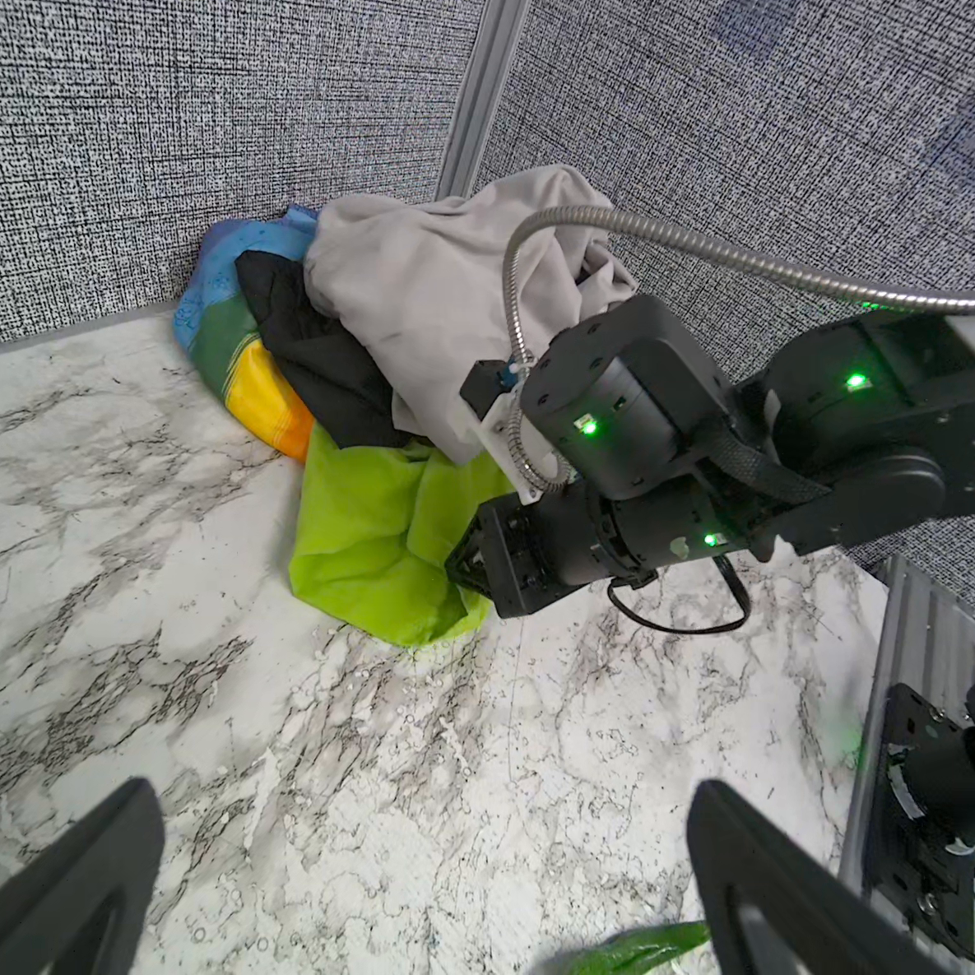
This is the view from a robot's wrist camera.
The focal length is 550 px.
- Suppose the robot wants the black garment near (311, 346) dead centre in its view. Should it rotate the camera left or right?
- left
- Should someone behind the camera, looking the same way, grab the black garment near (311, 346) with their left or right hand to avoid reaching across their body?
- left
